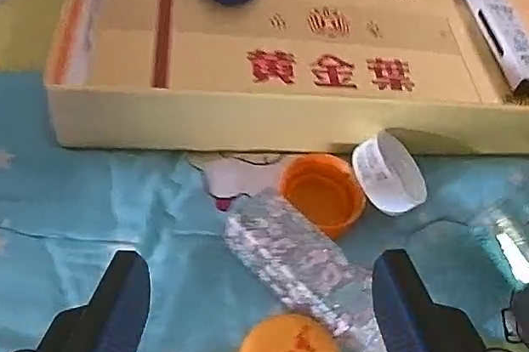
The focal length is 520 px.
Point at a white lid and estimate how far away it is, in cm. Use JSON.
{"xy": [389, 171], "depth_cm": 17.4}
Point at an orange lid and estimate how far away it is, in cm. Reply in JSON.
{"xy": [321, 191], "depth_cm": 18.8}
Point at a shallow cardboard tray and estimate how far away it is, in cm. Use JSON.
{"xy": [355, 127], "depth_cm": 19.1}
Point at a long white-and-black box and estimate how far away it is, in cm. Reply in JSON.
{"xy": [509, 37], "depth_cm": 25.4}
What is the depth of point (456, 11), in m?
0.279
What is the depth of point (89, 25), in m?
0.222
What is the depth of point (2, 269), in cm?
15.3
